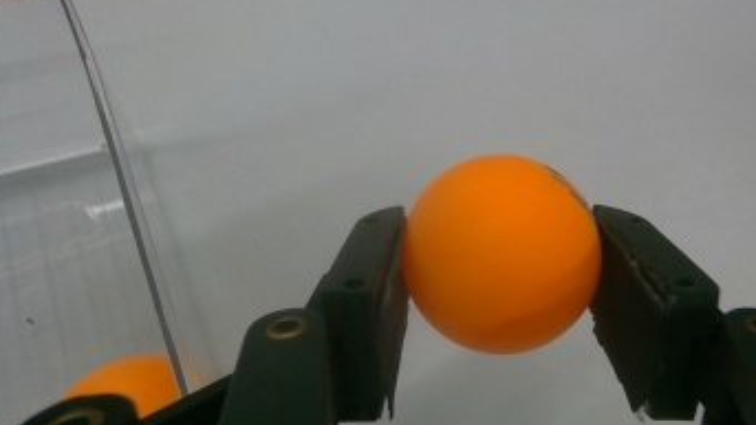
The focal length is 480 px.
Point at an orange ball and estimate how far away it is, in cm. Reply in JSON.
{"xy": [501, 247], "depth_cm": 7.2}
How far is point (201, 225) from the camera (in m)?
0.196
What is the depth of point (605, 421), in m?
0.188
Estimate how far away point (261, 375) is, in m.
0.060
